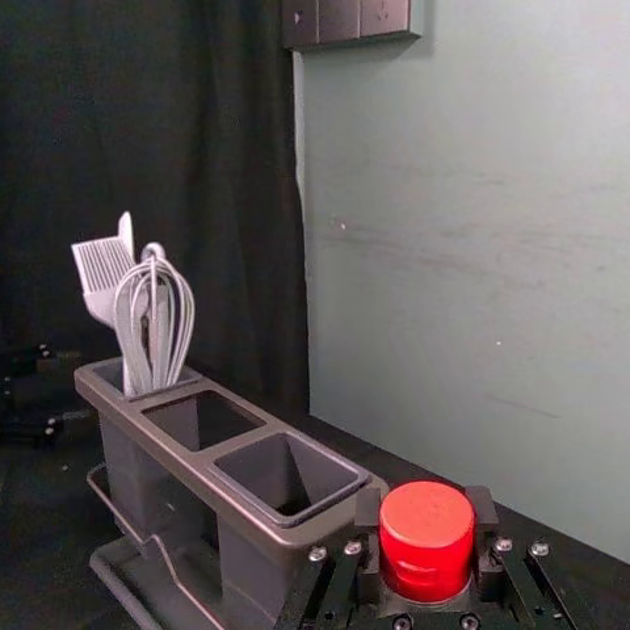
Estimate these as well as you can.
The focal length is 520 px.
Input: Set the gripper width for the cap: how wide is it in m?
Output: Roughly 0.024 m.
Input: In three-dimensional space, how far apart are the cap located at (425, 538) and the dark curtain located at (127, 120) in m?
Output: Roughly 0.862 m.
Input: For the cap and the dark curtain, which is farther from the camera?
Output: The dark curtain.
